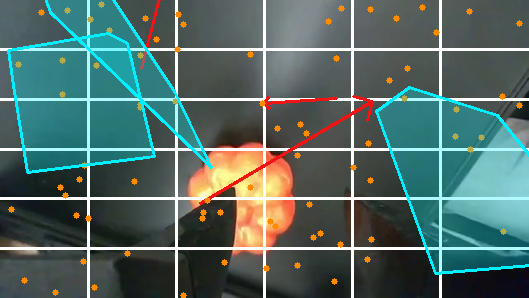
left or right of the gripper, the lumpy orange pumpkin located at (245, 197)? Left
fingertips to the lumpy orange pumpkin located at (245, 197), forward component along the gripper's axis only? 2.3in
